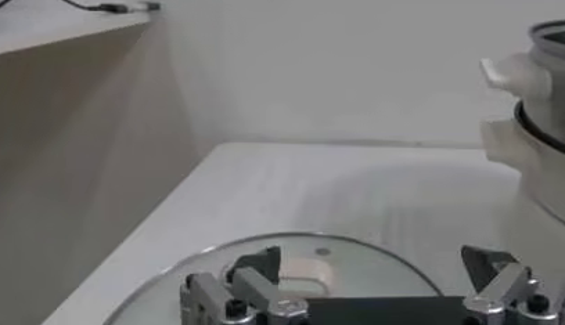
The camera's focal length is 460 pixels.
Q1. Looking at this photo, what's the depth of the point at 409,20 (cm)?
A1. 63.5 centimetres

Q2. distance from camera to the point at 485,235 (cm)?
A2. 46.5 centimetres

Q3. What's the depth to the point at 299,148 (cm)?
A3. 72.5 centimetres

Q4. How distant is the point at 76,170 from the point at 223,83 (cm)?
A4. 33.7 centimetres

Q5. Which object, the point at 223,83 or the point at 76,170, has more distance to the camera?
A5. the point at 76,170

Q6. What's the depth of the point at 295,275 in this frame (cm)?
A6. 32.8 centimetres

Q7. camera to the point at 86,190 distance pls
In cm, please.
A7. 89.5 centimetres

